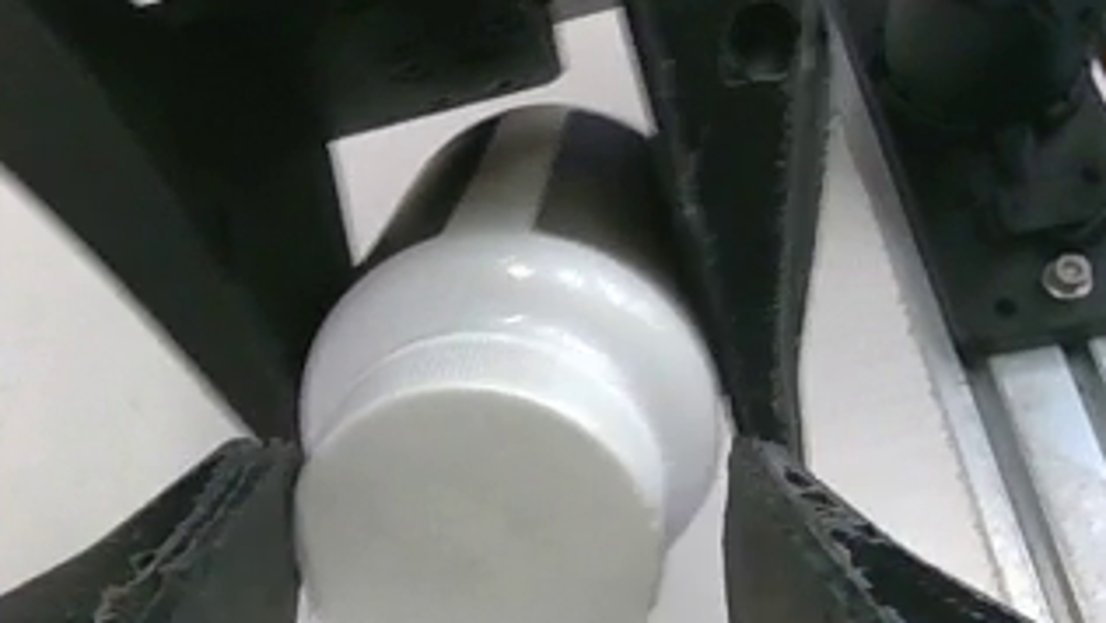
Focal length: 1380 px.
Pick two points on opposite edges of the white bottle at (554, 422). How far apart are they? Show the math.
Physical size: about 4.7 cm
Edges: (331, 317), (705, 493)
Apparent size = sqrt((705 - 331)^2 + (493 - 317)^2) = 413 px
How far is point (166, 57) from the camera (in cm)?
16.2
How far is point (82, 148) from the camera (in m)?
0.149
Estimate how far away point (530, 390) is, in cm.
13.6
